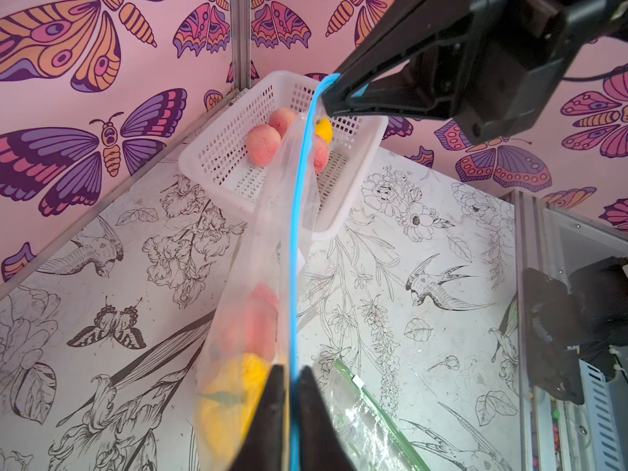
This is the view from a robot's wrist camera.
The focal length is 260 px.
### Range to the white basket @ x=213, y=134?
427 millimeters

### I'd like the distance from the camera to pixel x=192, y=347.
349 millimeters

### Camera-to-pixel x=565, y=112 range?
528 millimeters

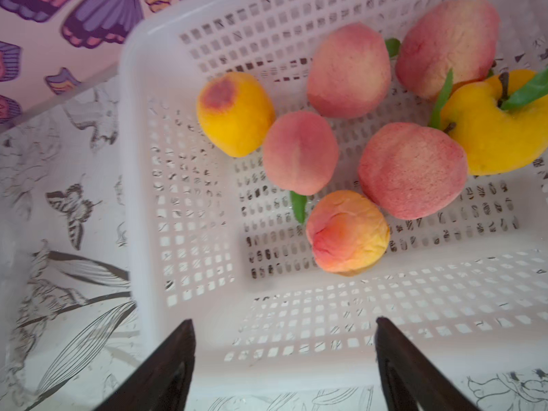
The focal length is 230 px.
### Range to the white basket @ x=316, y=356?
140 millimeters

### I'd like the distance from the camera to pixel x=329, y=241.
167 millimeters

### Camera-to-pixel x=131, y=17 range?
303 millimeters

